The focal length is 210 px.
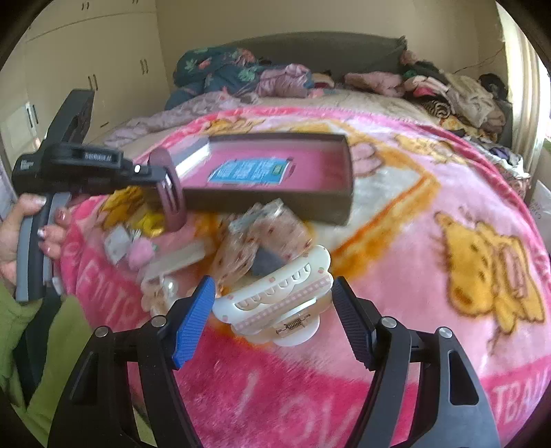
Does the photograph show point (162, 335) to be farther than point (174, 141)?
No

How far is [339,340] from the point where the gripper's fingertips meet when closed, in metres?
0.072

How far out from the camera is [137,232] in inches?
8.78

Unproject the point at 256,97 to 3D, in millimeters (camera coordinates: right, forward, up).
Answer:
(-98, 1025, 720)

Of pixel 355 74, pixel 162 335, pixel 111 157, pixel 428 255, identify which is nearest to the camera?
pixel 162 335

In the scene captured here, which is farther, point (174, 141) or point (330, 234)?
point (174, 141)

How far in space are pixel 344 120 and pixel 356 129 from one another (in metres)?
0.101

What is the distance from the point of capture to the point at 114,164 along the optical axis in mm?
144

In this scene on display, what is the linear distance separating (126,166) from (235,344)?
0.634 feet

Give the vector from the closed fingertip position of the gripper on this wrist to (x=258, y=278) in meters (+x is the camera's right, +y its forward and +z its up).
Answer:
(-0.015, 0.064, -0.012)

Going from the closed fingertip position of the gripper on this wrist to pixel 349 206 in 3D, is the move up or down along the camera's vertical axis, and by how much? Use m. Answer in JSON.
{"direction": "up", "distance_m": 0.057}

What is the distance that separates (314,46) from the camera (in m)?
1.431

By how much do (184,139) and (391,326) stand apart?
2.245 ft

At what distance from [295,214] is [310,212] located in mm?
16

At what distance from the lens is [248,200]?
0.779 ft

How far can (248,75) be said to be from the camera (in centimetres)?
110.8

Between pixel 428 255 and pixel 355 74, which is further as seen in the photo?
pixel 355 74

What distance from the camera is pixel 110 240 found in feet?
0.785

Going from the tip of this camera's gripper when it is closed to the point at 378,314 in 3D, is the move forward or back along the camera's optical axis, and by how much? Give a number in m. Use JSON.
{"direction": "back", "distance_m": 0.053}

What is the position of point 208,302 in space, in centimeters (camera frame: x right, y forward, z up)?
(-3.4, 10.2, -3.9)

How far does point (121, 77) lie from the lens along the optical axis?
1472mm

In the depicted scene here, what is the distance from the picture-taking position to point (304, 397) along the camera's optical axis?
0.369 ft

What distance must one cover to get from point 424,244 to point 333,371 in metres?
0.161

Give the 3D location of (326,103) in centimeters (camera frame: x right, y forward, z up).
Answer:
(26.6, 90.5, 61.0)

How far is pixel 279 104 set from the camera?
950mm

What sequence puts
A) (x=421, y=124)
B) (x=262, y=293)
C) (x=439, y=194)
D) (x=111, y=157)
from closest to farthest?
(x=262, y=293), (x=111, y=157), (x=439, y=194), (x=421, y=124)
